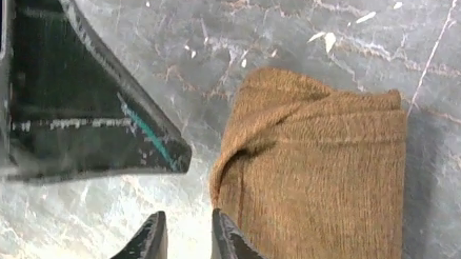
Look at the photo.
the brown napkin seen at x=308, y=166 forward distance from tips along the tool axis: 3.2 cm
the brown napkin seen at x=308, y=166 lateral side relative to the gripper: Right
